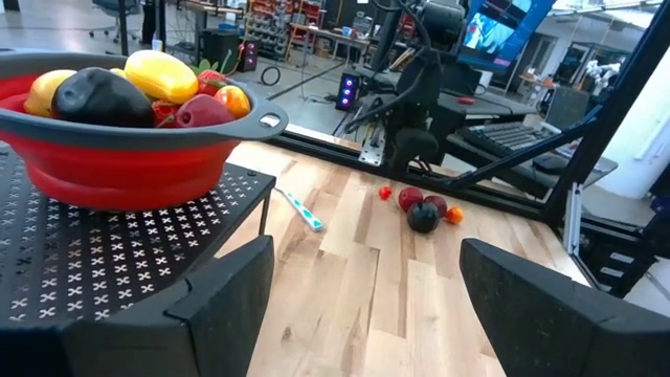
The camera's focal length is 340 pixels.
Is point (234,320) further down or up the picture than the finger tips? Down
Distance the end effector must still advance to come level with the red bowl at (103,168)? 9.0 cm
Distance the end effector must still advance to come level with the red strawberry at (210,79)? 20.4 cm
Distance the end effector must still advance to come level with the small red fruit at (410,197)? 38.6 cm
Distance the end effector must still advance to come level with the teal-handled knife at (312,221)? 29.8 cm
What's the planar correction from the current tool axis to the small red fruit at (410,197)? 9.9 cm right, then 12.9 cm down
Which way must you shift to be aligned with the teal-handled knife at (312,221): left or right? Left
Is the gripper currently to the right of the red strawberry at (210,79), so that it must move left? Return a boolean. True
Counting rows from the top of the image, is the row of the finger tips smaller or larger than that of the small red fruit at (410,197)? Larger
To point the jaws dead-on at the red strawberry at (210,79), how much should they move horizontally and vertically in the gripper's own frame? 11.8 cm left, then 4.7 cm up
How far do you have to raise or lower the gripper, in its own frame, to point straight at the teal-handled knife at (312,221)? 12.8 cm down
